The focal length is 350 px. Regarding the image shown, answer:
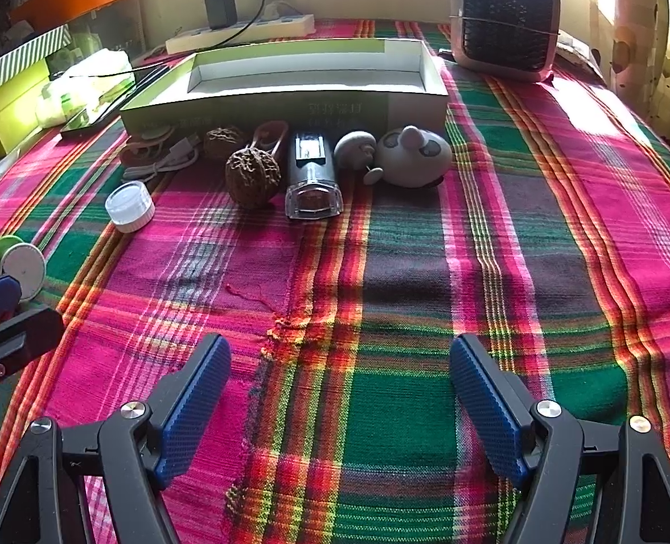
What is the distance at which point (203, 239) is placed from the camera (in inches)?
6.60

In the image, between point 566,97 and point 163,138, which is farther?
point 566,97

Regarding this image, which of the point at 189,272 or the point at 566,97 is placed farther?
the point at 566,97

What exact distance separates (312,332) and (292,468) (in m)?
0.05

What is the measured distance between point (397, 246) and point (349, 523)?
0.12 meters

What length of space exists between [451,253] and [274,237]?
8.4cm

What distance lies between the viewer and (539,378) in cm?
11.2

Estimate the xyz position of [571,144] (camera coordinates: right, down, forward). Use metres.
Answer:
(0.188, -0.097, 0.217)

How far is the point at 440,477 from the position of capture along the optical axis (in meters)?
0.10

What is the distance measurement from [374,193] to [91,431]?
0.17m

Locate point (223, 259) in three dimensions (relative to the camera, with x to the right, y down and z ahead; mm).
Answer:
(-52, -6, 159)

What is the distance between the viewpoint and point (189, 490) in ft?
0.31

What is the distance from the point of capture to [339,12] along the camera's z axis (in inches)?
20.18

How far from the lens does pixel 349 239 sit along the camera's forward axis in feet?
0.53

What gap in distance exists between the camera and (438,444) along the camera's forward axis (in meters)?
0.10

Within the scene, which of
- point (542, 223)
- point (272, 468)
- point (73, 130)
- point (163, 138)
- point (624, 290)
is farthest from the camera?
point (73, 130)

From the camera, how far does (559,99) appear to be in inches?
10.92

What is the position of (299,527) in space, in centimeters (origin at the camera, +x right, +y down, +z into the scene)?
(-1.1, 8.0, 8.7)

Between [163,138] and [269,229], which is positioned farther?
[163,138]

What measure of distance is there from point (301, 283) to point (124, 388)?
0.09 meters

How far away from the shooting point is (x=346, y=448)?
0.341 feet

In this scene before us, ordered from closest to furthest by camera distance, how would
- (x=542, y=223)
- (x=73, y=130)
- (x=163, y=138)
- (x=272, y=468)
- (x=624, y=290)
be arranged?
(x=272, y=468) → (x=624, y=290) → (x=542, y=223) → (x=163, y=138) → (x=73, y=130)

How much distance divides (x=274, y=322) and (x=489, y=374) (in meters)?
0.08
